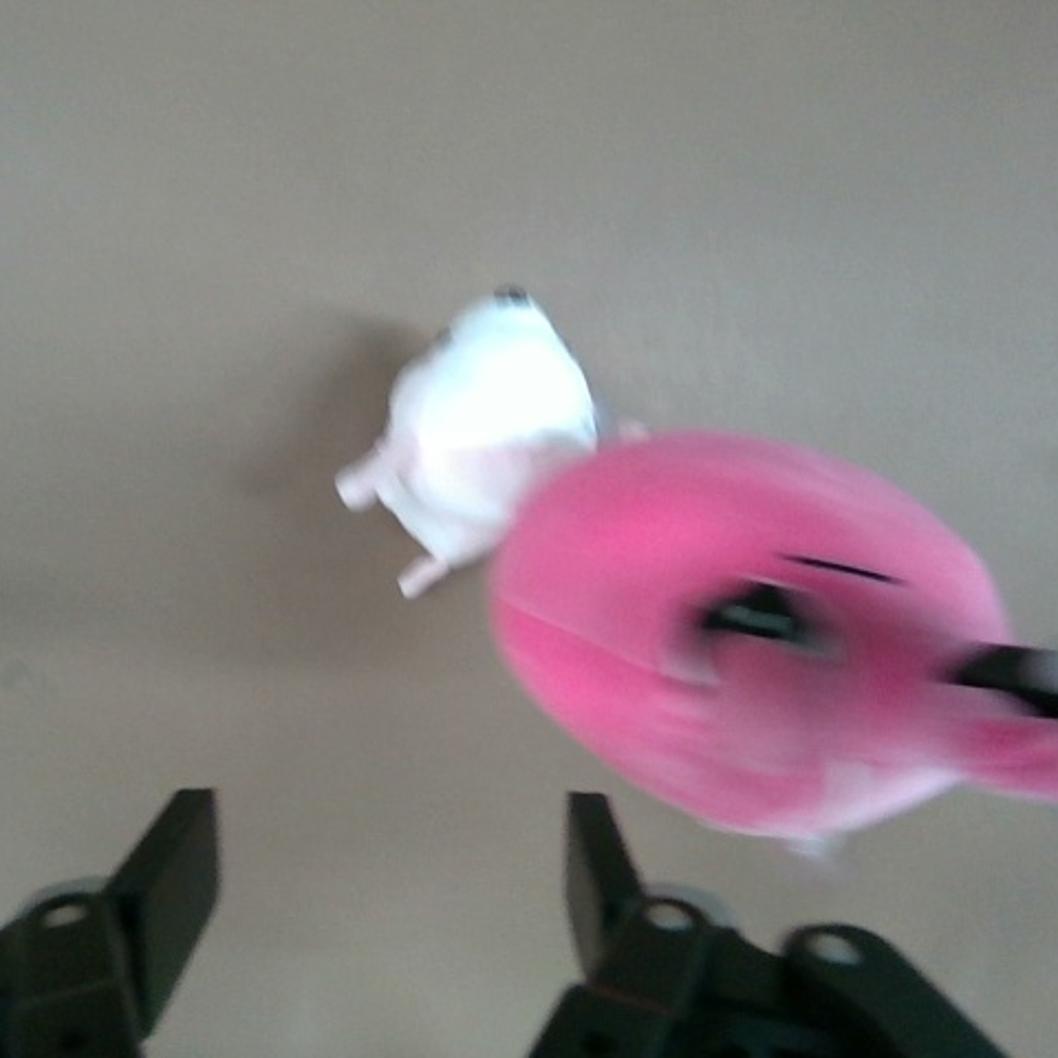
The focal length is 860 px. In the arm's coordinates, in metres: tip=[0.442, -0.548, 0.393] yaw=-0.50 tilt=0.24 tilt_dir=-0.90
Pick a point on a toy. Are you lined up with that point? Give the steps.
Toy: at (746, 640)
Spot straight below the gripper: (287, 527)
Gap right in the image ≈ 0.159 m
Gap up in the image ≈ -0.008 m
Image right, in the arm's axes = (cos(yaw), sin(yaw)) = (cos(-0.50), sin(-0.50)) = (0.878, -0.479)
Image up, in the arm's axes = (-sin(yaw), cos(yaw)) = (0.479, 0.878)
Move = gap right × image right + gap up × image up = 0.159 × (0.878, -0.479) + (-0.008) × (0.479, 0.878) = (0.136, -0.083) m
Goal = tip + move = (0.442, -0.548) + (0.136, -0.083) = (0.578, -0.631) m
Length of the move = √(0.136² + (-0.083)²) = 0.159 m
Lined up (within 0.02 m)? 0.159 ≥ 0.02, so no
